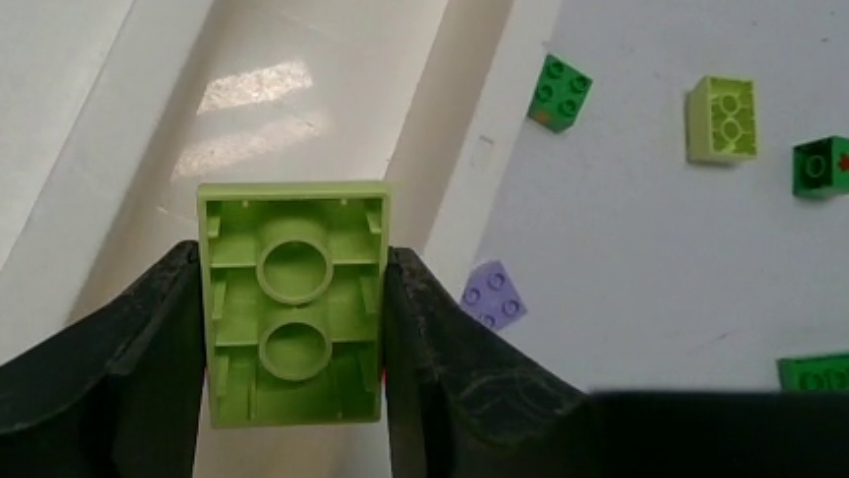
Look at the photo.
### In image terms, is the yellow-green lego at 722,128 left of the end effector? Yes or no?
no

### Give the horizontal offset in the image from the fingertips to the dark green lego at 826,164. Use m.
0.302 metres right

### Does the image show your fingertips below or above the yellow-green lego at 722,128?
below

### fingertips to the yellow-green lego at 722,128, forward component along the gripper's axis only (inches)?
8.9 inches

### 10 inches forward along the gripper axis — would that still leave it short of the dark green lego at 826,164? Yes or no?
no

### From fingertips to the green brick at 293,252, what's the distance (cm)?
1.2 centimetres

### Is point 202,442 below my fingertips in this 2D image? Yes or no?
yes

